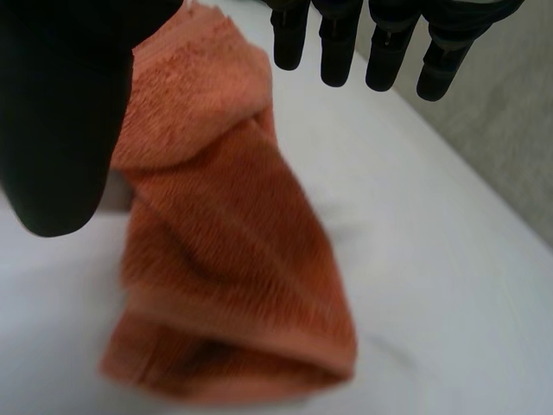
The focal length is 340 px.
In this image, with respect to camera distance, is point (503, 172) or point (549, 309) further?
point (503, 172)

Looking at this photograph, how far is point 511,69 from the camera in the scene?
22.42 inches

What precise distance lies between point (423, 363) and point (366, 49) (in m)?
0.70

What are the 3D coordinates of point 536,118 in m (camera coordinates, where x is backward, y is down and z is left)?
(-0.553, -0.141, -0.431)

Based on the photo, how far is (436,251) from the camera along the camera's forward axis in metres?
0.33

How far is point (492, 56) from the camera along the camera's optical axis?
1.924ft

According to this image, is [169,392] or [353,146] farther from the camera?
[353,146]

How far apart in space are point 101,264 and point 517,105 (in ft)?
2.19

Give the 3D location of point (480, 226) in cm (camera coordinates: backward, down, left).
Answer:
(-44.3, 2.9, -27.2)

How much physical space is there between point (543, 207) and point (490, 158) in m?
0.12

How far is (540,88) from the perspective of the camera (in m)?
0.55

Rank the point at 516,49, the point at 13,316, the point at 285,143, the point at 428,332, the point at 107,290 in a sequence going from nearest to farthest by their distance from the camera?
1. the point at 13,316
2. the point at 107,290
3. the point at 428,332
4. the point at 285,143
5. the point at 516,49

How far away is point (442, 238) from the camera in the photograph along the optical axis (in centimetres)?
36.0

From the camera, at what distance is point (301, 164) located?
1.027 feet

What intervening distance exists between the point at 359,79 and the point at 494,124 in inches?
9.83

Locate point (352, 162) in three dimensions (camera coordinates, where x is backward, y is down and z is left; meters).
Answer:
(-0.368, -0.046, -0.085)

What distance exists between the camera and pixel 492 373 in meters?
0.26

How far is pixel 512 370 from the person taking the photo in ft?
0.88

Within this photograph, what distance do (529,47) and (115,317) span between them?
2.293 ft

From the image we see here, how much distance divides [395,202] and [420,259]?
0.07 m

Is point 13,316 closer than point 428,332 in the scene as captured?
Yes

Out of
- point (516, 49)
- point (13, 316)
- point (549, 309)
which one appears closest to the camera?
point (13, 316)

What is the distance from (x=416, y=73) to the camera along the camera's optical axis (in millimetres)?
681
